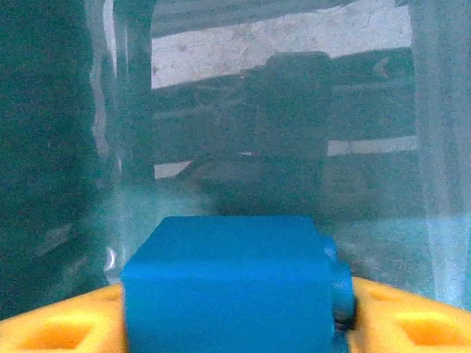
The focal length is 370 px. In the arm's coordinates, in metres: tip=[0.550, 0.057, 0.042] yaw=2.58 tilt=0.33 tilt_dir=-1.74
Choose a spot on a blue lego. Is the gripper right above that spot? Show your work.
Blue lego: at (227, 303)
Going straight down, the gripper lands at: (246, 295)
Error right in the picture ≈ 0.000 m
Error up in the picture ≈ 0.012 m (measured parallel to the ground, though from here the point appears below the landing spot)
Picture right, in the arm's axes = (cos(yaw), sin(yaw)) = (cos(2.58), sin(2.58)) = (-0.846, 0.533)
Picture up, in the arm's axes = (-sin(yaw), cos(yaw)) = (-0.533, -0.846)
Move = error right × picture right + error up × picture up = 0.000 × (-0.846, 0.533) + 0.012 × (-0.533, -0.846) = (-0.006, -0.010) m
Goal = tip + move = (0.550, 0.057) + (-0.006, -0.010) = (0.544, 0.047) m
Distance to move = √((-0.006)² + (-0.010)²) = 0.012 m
Lined up (within 0.02 m)? 0.012 < 0.02, so yes
